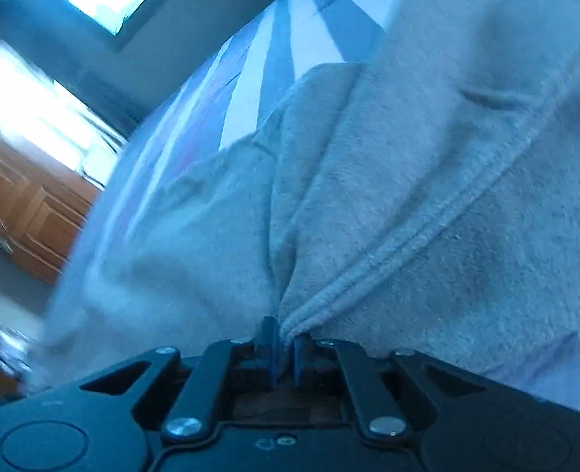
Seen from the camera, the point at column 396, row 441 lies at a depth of 5 centimeters.
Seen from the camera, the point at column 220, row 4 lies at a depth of 141 centimeters.
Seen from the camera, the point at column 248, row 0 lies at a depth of 140 centimeters.
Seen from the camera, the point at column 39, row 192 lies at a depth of 170 centimeters.
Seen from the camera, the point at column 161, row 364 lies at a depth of 8 centimeters.
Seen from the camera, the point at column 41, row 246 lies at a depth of 162 centimeters.
